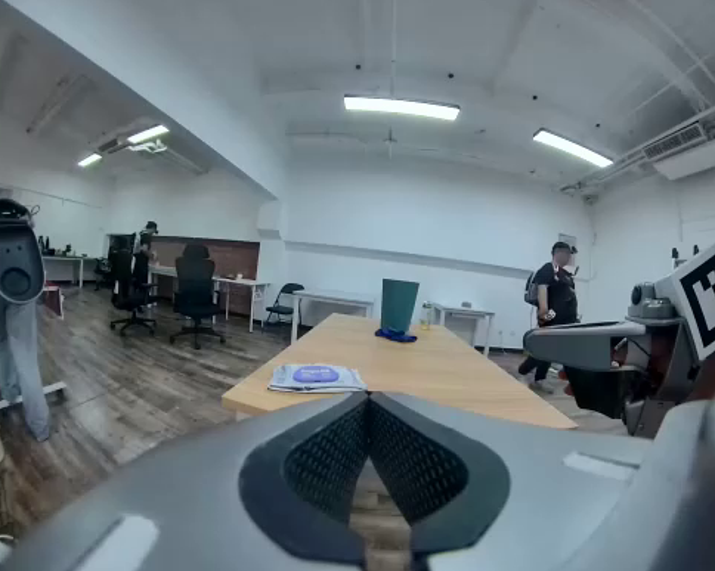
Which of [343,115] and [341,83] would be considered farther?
[343,115]

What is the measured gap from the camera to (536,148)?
97.58 inches

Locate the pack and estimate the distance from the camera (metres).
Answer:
[315,378], 0.503 metres

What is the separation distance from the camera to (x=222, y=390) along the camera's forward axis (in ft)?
5.11

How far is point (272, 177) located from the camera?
3045mm

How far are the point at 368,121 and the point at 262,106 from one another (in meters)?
1.50

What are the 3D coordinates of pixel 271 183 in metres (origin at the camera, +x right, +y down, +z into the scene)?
(-1.299, -1.519, 3.045)

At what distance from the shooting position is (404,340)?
1.01 m

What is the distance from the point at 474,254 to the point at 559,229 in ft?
6.00

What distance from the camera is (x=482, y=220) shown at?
3239 mm

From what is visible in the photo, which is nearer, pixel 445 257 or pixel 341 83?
pixel 341 83

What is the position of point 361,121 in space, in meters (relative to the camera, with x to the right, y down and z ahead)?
(0.037, -2.425, 2.841)

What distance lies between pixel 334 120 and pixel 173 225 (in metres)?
3.75

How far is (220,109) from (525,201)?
14.892ft

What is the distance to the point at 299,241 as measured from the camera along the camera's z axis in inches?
140.52

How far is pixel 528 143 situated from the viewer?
2464 millimetres

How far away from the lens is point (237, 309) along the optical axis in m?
3.79

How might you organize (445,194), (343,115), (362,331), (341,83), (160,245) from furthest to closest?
(160,245), (445,194), (343,115), (341,83), (362,331)
